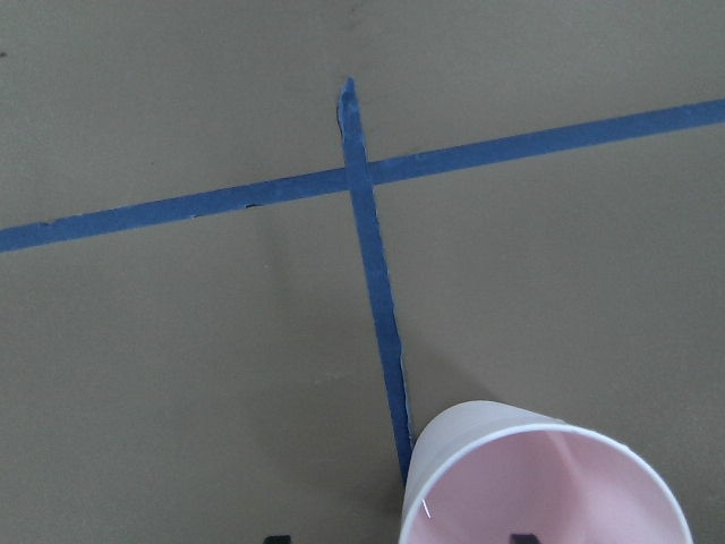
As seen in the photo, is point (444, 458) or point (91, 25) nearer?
point (444, 458)

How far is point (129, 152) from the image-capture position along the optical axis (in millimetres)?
225

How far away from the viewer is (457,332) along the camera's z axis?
221 mm

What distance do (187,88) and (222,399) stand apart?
13.3cm

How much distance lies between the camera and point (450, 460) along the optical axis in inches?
6.38

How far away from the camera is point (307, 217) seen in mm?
223

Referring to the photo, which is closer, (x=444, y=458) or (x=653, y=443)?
(x=444, y=458)

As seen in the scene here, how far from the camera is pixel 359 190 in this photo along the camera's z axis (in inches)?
8.79

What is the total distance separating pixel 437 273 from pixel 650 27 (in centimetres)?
14.0

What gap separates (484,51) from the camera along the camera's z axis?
225 millimetres

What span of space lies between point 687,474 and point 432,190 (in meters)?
0.158

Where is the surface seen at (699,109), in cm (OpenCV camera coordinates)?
(14.3, -7.0, 22.3)

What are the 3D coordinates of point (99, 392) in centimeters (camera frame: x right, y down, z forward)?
(-11.1, 5.0, 22.2)

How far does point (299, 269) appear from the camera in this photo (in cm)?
22.3

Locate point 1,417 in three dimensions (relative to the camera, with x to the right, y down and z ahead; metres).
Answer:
(-0.153, 0.060, 0.222)

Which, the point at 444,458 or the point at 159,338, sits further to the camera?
the point at 159,338

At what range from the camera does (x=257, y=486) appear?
0.720ft

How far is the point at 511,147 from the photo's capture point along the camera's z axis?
8.79 inches

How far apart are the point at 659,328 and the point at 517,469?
84 mm

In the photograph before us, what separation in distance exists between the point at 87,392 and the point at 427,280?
0.495 ft

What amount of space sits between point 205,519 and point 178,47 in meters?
0.201
